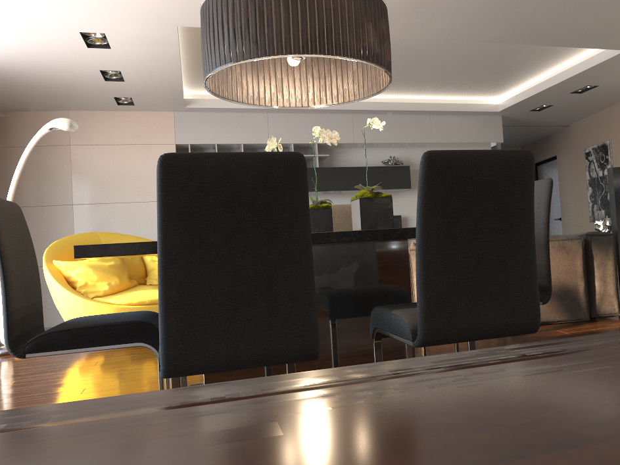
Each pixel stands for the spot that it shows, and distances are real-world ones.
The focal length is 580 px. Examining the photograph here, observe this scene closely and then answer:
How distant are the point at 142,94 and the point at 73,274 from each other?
7.71 ft

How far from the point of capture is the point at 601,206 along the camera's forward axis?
826 centimetres

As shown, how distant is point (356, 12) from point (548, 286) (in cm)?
142

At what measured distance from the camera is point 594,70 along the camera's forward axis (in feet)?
20.0

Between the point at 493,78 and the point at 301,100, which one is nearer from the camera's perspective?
the point at 301,100

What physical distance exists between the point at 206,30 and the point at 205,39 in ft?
0.12

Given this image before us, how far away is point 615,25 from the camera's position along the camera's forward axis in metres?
4.77

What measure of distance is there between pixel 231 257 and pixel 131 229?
6.00 meters

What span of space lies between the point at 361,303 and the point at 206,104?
5.30 meters

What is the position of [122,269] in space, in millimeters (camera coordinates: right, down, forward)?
(-1642, 324, 5379)

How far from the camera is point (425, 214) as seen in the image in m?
1.63

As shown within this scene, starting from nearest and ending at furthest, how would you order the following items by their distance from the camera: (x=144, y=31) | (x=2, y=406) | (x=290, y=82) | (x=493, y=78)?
(x=290, y=82) → (x=2, y=406) → (x=144, y=31) → (x=493, y=78)

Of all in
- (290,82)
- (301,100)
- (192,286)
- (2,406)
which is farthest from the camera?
(2,406)

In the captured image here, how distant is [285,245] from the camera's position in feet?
5.11

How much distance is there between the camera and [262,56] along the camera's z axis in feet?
7.02

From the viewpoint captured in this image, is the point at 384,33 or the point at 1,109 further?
the point at 1,109

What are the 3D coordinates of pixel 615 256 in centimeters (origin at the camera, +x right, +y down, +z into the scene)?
(242, 20, 436)

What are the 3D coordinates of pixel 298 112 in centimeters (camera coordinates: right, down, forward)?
(-14, -157, 760)

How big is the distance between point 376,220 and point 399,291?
33 centimetres

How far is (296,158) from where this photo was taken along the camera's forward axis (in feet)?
5.02

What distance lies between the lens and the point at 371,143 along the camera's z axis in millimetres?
7818

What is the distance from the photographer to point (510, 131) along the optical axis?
9.47 meters

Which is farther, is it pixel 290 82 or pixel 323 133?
pixel 290 82
